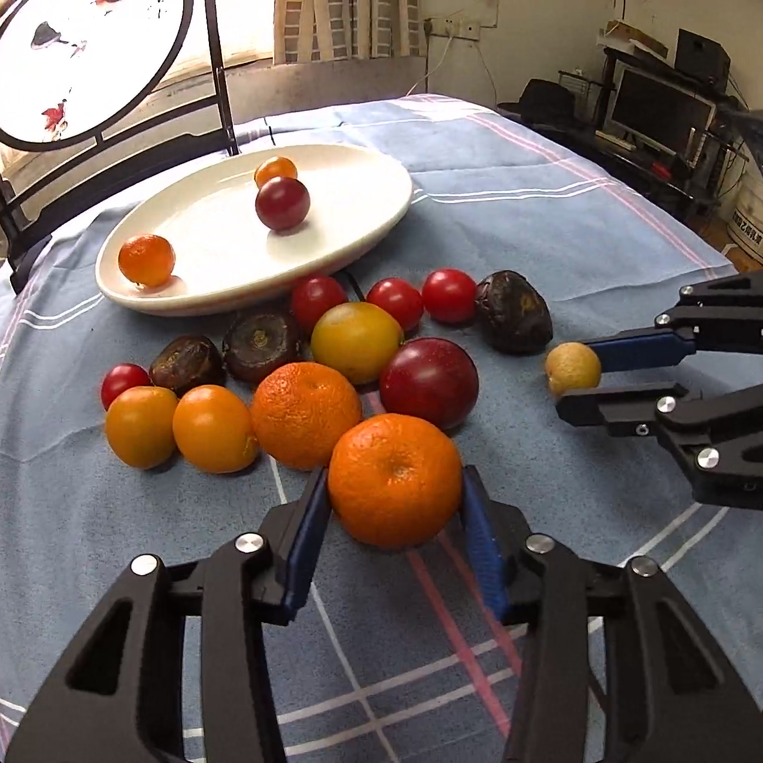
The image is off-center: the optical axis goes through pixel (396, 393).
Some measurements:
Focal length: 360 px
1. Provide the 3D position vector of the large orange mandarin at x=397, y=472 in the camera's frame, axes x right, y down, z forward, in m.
(0.001, 0.025, 0.103)
